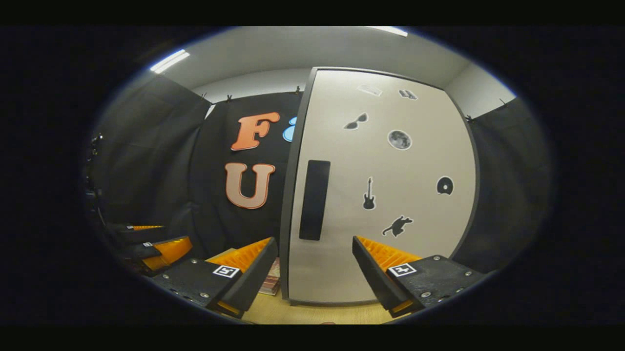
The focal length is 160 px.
The camera sees the point at (384, 284) at a depth of 6.3 centimetres.
From the lens, the point at (229, 269) is about 7.0 centimetres away.
The distance from the point at (251, 232) to the point at (286, 128) is 78.6 centimetres.
Measured from the camera, the point at (188, 227) is 68.5 centimetres away.
